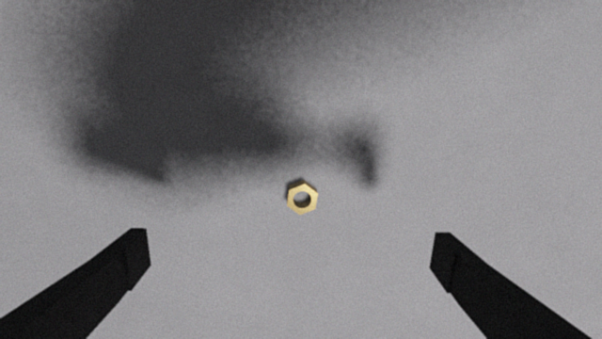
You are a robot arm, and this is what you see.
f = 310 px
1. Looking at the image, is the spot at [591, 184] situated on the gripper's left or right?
right
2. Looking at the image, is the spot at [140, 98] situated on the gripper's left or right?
left
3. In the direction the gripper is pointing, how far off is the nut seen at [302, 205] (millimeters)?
59mm
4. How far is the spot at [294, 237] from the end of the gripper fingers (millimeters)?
71mm
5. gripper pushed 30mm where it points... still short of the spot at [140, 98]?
yes
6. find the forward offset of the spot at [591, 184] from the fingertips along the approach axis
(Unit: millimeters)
69mm
